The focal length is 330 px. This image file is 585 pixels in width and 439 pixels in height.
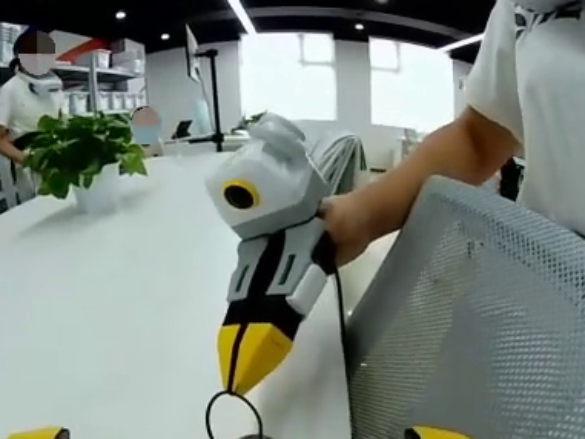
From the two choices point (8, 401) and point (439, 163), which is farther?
point (439, 163)

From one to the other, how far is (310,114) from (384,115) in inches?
51.09

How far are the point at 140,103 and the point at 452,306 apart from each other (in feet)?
16.30

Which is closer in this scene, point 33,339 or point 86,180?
point 33,339

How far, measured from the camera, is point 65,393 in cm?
21.7

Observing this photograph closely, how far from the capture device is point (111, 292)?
0.40 meters

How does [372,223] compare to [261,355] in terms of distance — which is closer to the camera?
[261,355]

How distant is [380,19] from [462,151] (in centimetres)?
551.3

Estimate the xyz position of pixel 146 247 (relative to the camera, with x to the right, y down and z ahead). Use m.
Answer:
(-0.263, 0.045, 0.547)

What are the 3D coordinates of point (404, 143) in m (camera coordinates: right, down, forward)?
(1.937, -1.369, 5.324)

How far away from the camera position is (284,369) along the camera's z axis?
0.28 m

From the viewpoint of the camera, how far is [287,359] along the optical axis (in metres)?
0.29

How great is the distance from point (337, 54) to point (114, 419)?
19.714 feet

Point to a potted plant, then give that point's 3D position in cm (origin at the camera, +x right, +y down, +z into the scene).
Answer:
(80, 148), at (-53.7, -21.5, 70.9)

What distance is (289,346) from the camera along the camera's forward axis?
20.1 centimetres

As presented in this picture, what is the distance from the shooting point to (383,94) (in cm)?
536.7

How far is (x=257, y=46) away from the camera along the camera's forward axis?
517.2 centimetres

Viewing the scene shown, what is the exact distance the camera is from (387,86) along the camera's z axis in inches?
209.96
